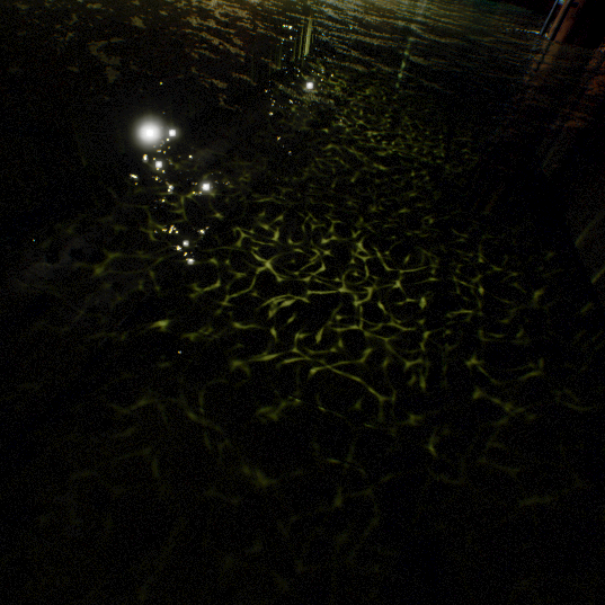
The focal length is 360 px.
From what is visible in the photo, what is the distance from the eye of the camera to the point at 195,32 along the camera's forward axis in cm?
874

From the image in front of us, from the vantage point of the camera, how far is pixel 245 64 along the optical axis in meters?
11.6

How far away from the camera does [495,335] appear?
21.3 ft

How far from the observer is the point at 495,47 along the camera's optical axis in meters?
19.0

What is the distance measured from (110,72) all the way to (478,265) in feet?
27.6

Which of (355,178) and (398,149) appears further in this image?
(398,149)

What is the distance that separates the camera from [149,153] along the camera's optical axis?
826 centimetres

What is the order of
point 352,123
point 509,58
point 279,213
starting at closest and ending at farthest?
point 279,213
point 352,123
point 509,58

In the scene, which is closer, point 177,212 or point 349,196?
point 177,212

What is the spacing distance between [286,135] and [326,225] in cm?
499

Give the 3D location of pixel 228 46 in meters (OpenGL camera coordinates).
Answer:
(-2.14, 7.36, -10.33)

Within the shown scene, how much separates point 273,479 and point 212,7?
10.8m

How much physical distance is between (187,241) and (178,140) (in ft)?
11.6

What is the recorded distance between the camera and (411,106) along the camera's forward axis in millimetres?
17496

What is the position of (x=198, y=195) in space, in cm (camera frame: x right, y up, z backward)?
(-241, 249, -837)

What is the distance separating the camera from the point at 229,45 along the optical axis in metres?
10.4

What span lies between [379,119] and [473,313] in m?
11.5

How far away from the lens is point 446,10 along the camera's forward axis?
18623mm

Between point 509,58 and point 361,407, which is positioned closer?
point 361,407

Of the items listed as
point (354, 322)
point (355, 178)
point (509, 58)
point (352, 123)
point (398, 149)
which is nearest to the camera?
point (354, 322)

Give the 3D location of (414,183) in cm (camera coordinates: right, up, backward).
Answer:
(352, 377, -1134)

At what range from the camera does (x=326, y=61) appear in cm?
2023

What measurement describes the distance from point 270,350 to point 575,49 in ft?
27.9
